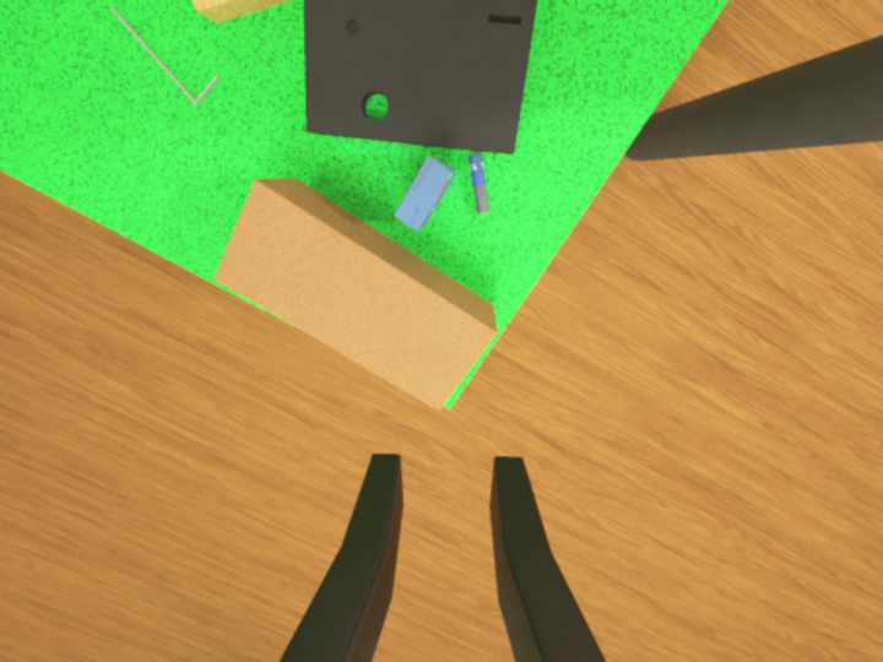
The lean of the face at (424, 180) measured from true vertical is 90 deg.
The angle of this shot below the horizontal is 69 deg.
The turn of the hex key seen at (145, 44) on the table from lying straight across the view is 51 deg.
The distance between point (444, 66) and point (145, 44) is 9 in.
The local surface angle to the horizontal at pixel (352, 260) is 0 deg.
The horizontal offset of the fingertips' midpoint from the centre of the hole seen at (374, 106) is 6 in.
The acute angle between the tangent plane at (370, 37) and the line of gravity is 90 deg.
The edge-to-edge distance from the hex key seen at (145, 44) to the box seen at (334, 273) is 3 in.
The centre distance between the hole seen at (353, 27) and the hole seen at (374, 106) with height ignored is 2 in.
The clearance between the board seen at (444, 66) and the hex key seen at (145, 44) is 3 in.
